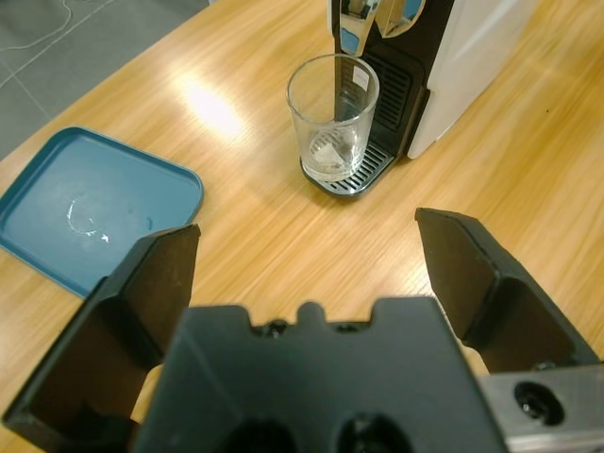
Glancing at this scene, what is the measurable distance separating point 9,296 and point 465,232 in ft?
1.417

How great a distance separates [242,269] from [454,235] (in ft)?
0.751

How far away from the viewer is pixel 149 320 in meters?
0.080

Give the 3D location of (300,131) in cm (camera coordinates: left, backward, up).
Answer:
(0.6, -23.3, 9.4)

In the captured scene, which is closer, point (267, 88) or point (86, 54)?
point (267, 88)

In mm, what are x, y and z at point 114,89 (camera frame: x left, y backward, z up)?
(273, -391, 219)

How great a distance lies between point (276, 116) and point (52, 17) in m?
2.596

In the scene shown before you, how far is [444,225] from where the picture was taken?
0.324 feet

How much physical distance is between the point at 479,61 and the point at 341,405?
0.308 m

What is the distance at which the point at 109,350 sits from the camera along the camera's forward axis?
0.071m

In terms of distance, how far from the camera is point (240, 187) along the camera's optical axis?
0.321m

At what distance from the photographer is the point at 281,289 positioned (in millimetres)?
277

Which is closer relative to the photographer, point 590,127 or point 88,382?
point 88,382

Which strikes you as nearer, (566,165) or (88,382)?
(88,382)

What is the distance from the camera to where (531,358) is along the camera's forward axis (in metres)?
0.067

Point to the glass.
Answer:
[332,117]

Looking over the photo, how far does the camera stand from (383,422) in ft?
0.133

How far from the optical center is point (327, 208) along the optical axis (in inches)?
11.95
